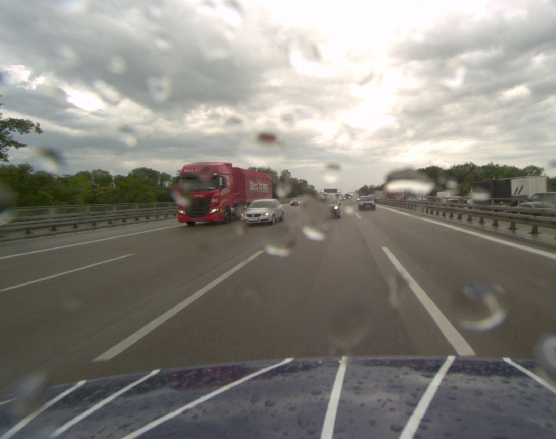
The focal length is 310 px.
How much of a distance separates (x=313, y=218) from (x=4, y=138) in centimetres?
2426

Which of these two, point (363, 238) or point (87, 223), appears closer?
point (363, 238)

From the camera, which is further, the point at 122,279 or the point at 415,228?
the point at 415,228

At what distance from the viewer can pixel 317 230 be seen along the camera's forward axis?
14828 millimetres

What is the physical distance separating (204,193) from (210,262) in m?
11.0

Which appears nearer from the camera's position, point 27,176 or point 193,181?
point 193,181

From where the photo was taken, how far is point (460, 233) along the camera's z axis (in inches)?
451

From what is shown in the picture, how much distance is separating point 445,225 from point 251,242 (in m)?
9.67

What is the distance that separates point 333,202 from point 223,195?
7.78 metres

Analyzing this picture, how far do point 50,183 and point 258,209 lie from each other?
156 ft

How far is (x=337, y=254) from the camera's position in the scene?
347 inches

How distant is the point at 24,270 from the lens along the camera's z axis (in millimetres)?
9818

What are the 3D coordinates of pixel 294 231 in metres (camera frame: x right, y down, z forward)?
(0.91, 0.54, 15.34)

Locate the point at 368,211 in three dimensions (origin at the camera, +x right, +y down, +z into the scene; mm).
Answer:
(8830, -723, 29273)

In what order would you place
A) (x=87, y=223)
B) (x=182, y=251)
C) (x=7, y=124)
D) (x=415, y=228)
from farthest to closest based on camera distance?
(x=7, y=124) → (x=87, y=223) → (x=415, y=228) → (x=182, y=251)

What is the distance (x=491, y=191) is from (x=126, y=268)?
33.7 m

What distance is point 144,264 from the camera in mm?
9373

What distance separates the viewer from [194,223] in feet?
69.0

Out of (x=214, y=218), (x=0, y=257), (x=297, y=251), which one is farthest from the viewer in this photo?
(x=214, y=218)

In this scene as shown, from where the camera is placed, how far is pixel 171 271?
8138 mm

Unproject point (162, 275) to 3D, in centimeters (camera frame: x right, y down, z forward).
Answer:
(-242, 121, 777)

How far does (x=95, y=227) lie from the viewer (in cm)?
2172

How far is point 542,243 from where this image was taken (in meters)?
7.89
